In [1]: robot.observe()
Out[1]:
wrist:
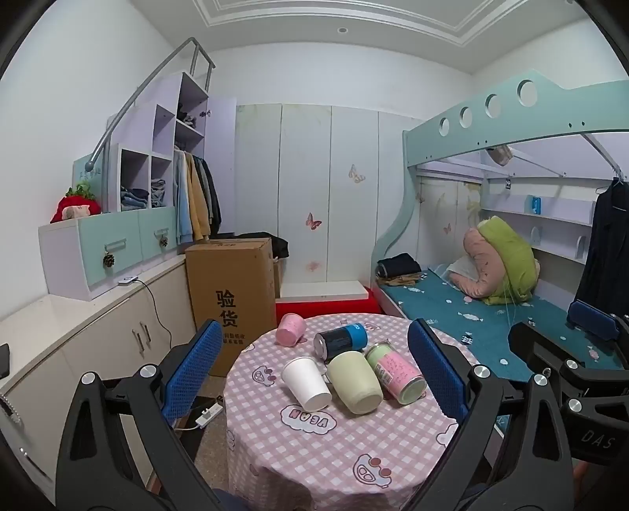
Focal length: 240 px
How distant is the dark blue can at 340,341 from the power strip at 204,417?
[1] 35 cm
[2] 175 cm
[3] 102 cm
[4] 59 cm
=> [3] 102 cm
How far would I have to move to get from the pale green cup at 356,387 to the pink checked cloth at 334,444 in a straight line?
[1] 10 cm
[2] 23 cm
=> [1] 10 cm
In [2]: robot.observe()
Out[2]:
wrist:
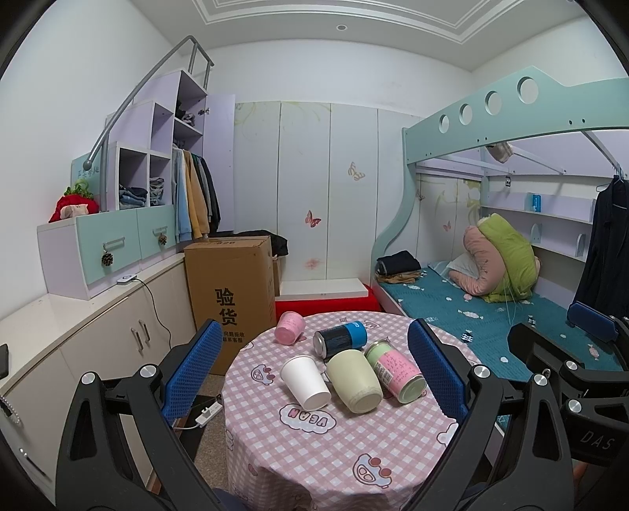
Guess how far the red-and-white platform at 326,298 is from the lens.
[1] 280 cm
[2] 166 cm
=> [2] 166 cm
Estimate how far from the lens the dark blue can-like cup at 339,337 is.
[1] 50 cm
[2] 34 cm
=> [1] 50 cm
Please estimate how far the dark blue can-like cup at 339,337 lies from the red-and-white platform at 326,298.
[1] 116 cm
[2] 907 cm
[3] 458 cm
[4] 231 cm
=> [1] 116 cm
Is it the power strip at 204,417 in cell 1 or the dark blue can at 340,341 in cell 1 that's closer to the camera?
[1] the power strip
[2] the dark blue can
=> [2] the dark blue can
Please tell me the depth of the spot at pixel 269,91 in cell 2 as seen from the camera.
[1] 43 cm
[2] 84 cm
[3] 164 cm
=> [3] 164 cm
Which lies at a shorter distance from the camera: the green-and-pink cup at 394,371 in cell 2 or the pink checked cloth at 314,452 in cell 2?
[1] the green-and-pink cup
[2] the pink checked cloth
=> [2] the pink checked cloth
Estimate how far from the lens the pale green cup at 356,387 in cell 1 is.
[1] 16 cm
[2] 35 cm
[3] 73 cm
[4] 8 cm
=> [2] 35 cm
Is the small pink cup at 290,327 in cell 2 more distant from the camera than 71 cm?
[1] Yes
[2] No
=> [2] No
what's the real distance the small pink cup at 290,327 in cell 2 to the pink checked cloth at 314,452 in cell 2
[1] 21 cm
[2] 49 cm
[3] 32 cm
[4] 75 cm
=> [3] 32 cm
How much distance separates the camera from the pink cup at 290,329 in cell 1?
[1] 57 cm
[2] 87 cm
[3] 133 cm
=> [1] 57 cm
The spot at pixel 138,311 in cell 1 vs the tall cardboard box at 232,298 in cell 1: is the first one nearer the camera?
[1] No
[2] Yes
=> [2] Yes
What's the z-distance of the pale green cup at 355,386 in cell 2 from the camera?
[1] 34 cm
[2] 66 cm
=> [1] 34 cm
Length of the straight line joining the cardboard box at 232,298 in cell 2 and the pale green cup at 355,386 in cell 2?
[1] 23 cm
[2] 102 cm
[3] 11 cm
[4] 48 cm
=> [2] 102 cm
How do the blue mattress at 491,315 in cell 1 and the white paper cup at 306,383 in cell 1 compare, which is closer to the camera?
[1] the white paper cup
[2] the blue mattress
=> [1] the white paper cup
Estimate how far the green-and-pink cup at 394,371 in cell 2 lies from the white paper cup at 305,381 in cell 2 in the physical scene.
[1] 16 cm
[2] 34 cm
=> [1] 16 cm
